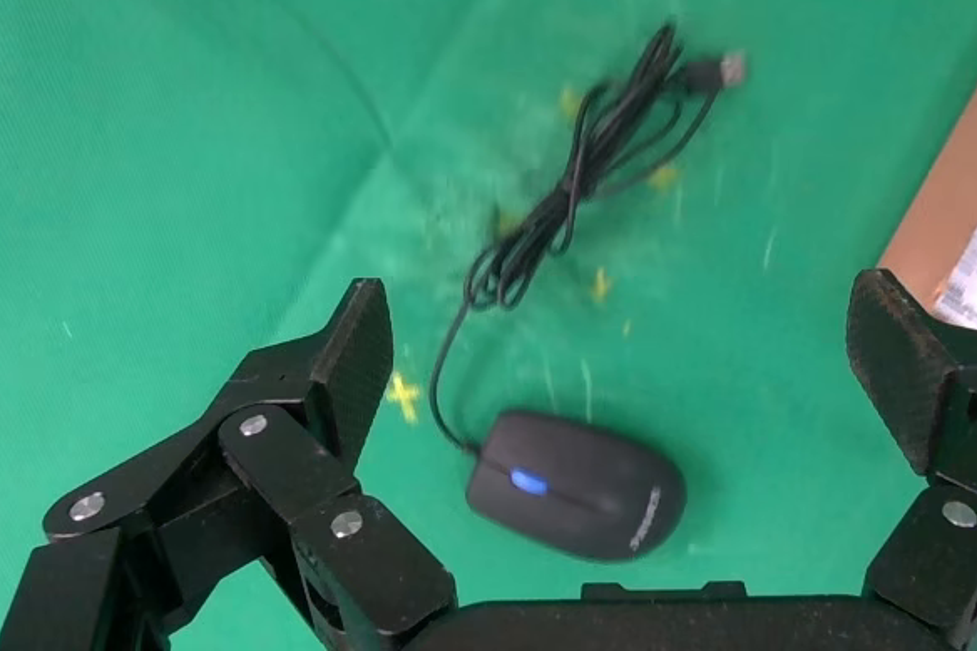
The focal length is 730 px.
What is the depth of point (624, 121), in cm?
31.4
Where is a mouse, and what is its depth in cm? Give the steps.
Position in the image: (574, 484)
Endpoints: (554, 546), (601, 429)
Apparent size = sqrt((601 - 554)**2 + (546 - 429)**2) = 126 px
True size ~ 5.8 cm
Depth = focal length * true size / apparent size = 730 * 5.8 / 126 = 33.6 cm
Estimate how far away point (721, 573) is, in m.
0.394
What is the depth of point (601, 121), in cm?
31.5
